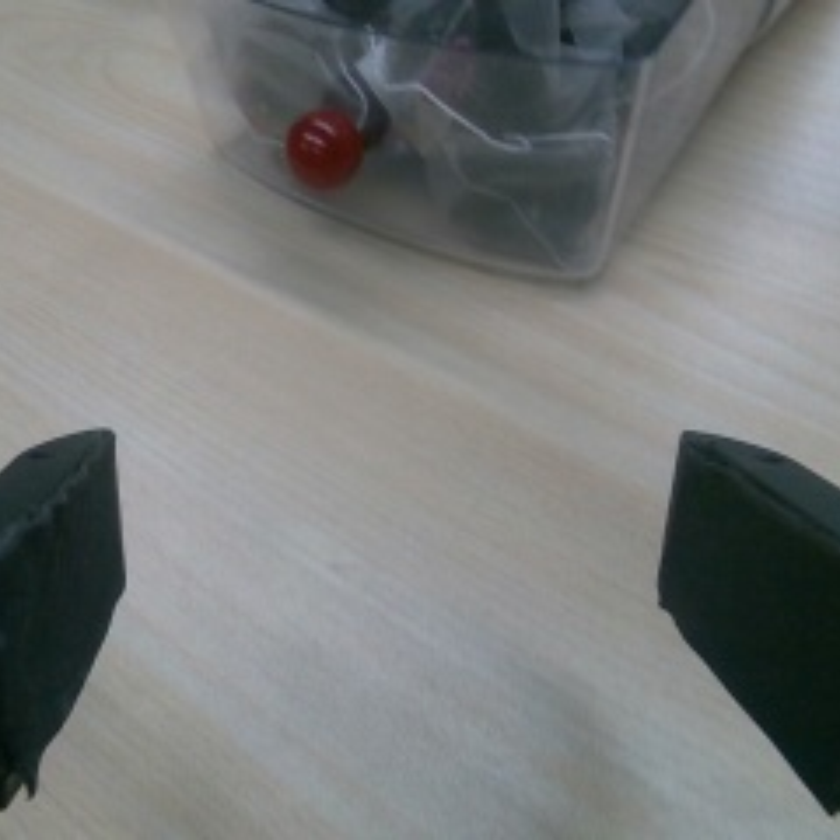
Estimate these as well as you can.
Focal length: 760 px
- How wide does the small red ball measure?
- Approximately 1.6 cm.
